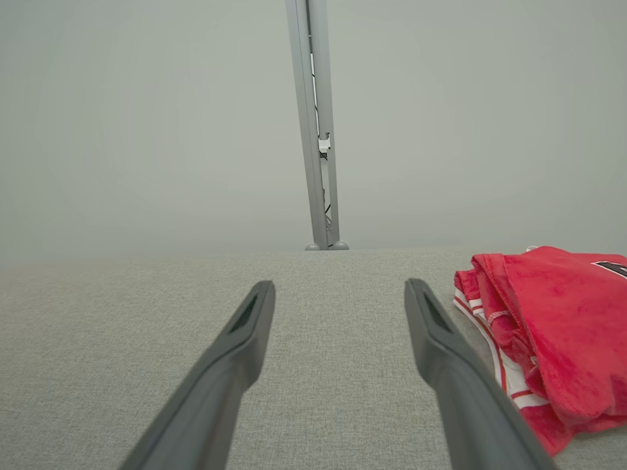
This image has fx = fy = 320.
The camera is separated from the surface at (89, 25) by 71 cm.
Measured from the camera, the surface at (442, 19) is 63 cm away.
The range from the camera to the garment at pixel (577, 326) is 23 cm.
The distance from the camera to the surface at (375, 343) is 30 cm.
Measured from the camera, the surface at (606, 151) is 67 cm away.
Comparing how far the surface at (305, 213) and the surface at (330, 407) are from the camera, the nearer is the surface at (330, 407).
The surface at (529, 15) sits 60 cm from the camera.
